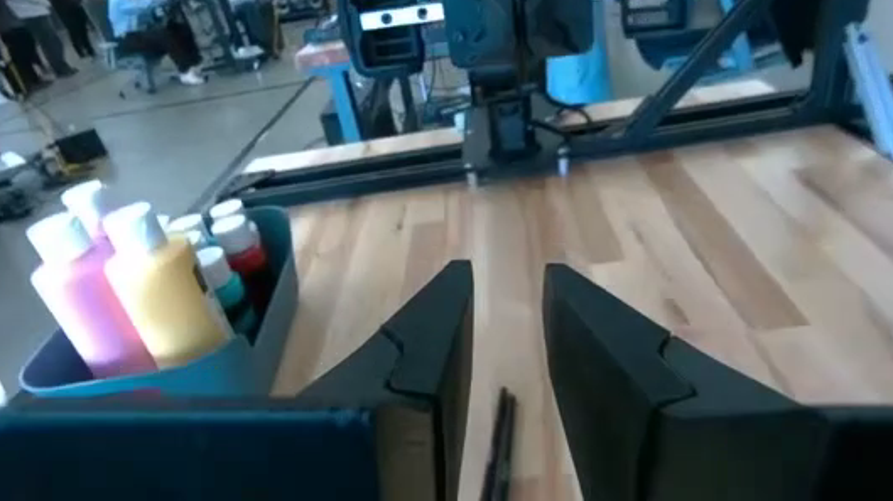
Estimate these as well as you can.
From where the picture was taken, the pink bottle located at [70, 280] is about 32.5 centimeters away.
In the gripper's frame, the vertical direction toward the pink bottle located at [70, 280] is down.
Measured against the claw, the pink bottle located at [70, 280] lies left.
